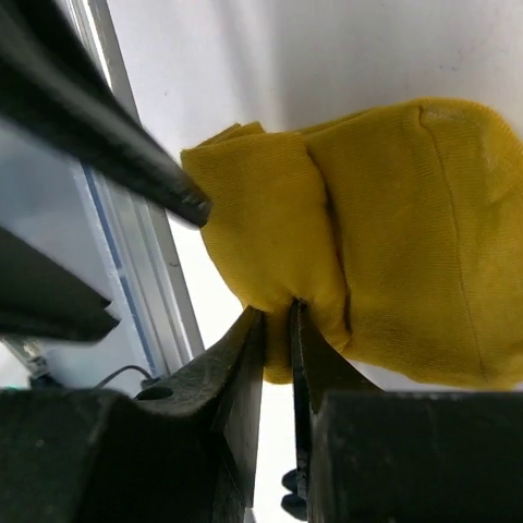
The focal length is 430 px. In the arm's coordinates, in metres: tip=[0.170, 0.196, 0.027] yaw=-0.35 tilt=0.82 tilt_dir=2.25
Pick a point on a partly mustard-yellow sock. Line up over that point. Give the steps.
Partly mustard-yellow sock: at (455, 262)
Spot straight below the gripper: (319, 288)
Gap right in the image ≈ 0.052 m
Gap up in the image ≈ 0.035 m
Image right, in the arm's axes = (cos(yaw), sin(yaw)) = (cos(-0.35), sin(-0.35)) = (0.939, -0.343)
Image up, in the arm's axes = (-sin(yaw), cos(yaw)) = (0.343, 0.939)
Move = gap right · image right + gap up · image up = 0.052 · (0.939, -0.343) + 0.035 · (0.343, 0.939) = (0.061, 0.015) m
New position = tip + move = (0.170, 0.196) + (0.061, 0.015) = (0.231, 0.211) m
Length of the move = √(0.061² + 0.015²) = 0.063 m
Lined up to begin with (within 0.02 m)? 0.063 ≥ 0.02, so no
